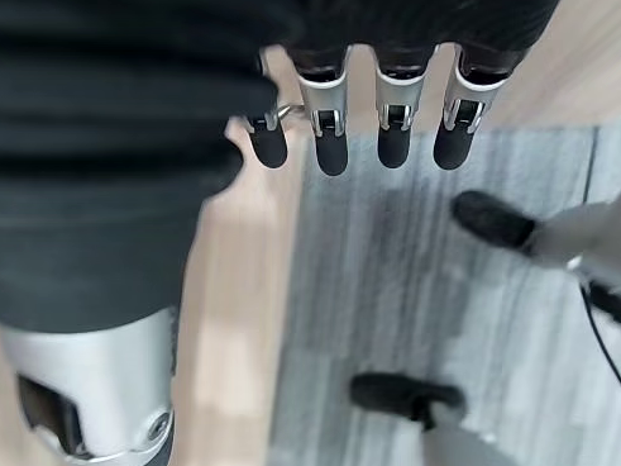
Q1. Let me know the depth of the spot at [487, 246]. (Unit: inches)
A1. 23.4 in

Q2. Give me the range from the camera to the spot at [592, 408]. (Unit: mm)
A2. 593 mm

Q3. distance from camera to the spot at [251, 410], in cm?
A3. 55.2 cm

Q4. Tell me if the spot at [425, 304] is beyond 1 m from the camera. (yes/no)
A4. No

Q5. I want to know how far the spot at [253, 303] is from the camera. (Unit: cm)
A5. 53.6 cm

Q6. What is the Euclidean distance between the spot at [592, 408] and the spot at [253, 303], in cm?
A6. 54.6 cm

